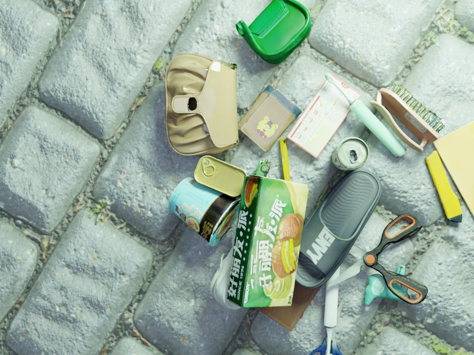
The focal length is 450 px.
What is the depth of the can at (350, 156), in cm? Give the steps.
Edges: (331, 154), (368, 154)
True size across the line of sight ≈ 7.0 cm
Size in the image = 368 − 331 = 37 px
Depth = focal length × true size ÷ size in the image = 450 × 7.0 ÷ 37 = 85.1 cm
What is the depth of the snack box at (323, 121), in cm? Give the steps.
Edges: (346, 84), (301, 148)
True size across the line of sight ≈ 15.9 cm
Size in the image = √((346 − 301)² + (148 − 84)²) = 78 px
Depth = focal length × true size ÷ size in the image = 450 × 15.9 ÷ 78 = 91.7 cm
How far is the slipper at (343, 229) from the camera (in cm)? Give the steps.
Edges: (367, 171), (300, 285)
True size across the line of sight ≈ 25.6 cm
Size in the image = √((367 − 300)² + (285 − 171)²) = 132 px
Depth = focal length × true size ÷ size in the image = 450 × 25.6 ÷ 132 = 87.3 cm
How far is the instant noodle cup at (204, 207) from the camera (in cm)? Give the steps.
Edges: (175, 188), (229, 227)
True size across the line of sight ≈ 13.6 cm
Size in the image = √((229 − 175)² + (227 − 188)²) = 67 px
Depth = focal length × true size ÷ size in the image = 450 × 13.6 ÷ 67 = 91.3 cm
